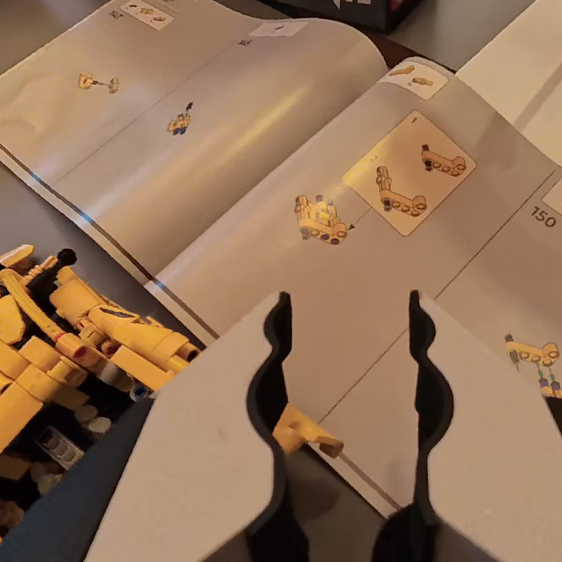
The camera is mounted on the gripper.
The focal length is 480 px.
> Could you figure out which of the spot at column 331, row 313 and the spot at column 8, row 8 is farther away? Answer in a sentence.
The more distant is the spot at column 8, row 8.
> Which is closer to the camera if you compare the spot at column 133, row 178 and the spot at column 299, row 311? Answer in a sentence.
I'd say the spot at column 299, row 311.
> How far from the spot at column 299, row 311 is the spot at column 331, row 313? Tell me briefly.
1.5 cm or so.
